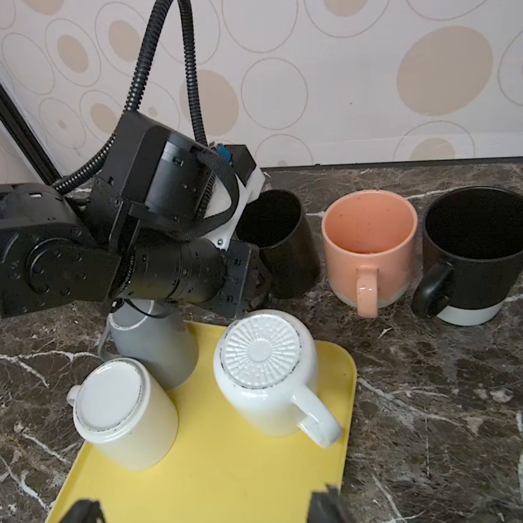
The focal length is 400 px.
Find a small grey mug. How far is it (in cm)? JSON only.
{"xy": [153, 343], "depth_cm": 40.8}
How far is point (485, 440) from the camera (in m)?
0.335
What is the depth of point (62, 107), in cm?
77.3
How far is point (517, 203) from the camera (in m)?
0.350
